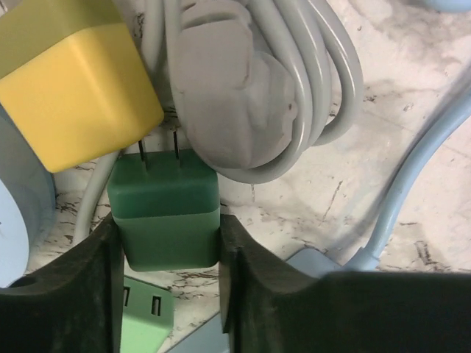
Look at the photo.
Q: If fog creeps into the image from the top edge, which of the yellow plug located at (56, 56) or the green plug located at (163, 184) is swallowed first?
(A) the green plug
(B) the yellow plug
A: B
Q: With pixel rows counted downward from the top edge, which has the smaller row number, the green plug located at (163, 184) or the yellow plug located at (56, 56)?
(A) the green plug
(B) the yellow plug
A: B
